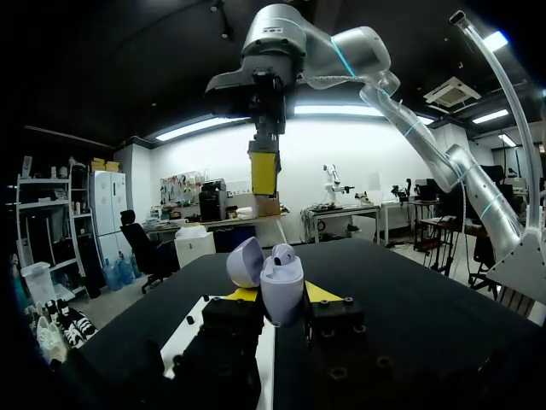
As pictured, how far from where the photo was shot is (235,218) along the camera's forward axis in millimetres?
2651

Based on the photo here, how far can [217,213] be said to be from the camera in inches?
103.28

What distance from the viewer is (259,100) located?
147 millimetres

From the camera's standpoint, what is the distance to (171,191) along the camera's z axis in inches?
121.62

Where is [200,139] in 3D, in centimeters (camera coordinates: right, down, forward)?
(-170.3, -150.4, 307.9)

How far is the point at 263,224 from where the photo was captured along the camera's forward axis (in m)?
3.099

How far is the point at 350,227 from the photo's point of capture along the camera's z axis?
2973 millimetres

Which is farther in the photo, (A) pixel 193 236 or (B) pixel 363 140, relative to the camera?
(B) pixel 363 140

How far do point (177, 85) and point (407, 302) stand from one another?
12.481 ft

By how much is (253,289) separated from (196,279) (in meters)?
0.430

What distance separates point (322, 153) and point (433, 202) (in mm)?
2067

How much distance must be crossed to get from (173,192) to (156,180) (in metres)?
0.604

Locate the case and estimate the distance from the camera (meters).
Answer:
[281,286], 0.089 meters

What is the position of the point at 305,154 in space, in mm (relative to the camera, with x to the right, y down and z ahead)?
(362, -1088, 3079)

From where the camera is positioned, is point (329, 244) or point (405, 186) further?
point (405, 186)

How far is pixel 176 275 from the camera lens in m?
0.468

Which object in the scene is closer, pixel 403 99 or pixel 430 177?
pixel 403 99

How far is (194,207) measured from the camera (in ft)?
10.065
